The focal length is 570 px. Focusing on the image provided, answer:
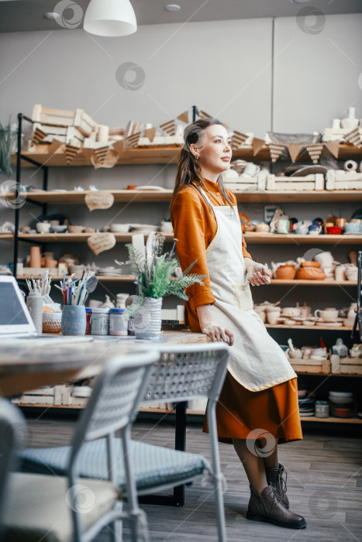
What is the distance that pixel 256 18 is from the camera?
466cm

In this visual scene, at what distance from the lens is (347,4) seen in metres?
4.39

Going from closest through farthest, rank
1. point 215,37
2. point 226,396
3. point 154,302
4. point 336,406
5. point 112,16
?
point 154,302
point 226,396
point 112,16
point 336,406
point 215,37

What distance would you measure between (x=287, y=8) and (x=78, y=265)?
8.70 ft

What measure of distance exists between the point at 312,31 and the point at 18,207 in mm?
2793

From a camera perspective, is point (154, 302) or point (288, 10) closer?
point (154, 302)

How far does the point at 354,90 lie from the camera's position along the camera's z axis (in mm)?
4504

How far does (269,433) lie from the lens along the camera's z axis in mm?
2166

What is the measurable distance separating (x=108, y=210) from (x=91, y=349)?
3551mm

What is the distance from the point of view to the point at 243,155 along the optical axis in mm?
4441

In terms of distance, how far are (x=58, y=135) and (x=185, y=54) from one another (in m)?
1.29

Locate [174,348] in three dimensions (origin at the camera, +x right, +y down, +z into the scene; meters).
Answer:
(-0.02, 0.17, 1.22)

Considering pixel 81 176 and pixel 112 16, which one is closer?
pixel 112 16

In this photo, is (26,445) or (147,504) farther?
(26,445)

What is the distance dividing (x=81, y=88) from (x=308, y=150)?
211 centimetres

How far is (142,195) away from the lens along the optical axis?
4.43 metres

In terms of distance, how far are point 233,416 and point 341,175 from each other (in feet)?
8.08

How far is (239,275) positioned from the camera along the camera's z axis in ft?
7.47

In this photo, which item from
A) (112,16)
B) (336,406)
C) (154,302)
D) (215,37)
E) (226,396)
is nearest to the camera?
(154,302)

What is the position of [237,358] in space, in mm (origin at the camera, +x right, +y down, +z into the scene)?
(217, 338, 2172)

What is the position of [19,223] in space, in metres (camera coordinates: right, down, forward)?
(-1.41, -0.42, 4.95)

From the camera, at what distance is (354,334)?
3510 mm

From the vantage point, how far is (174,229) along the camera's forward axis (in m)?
2.17
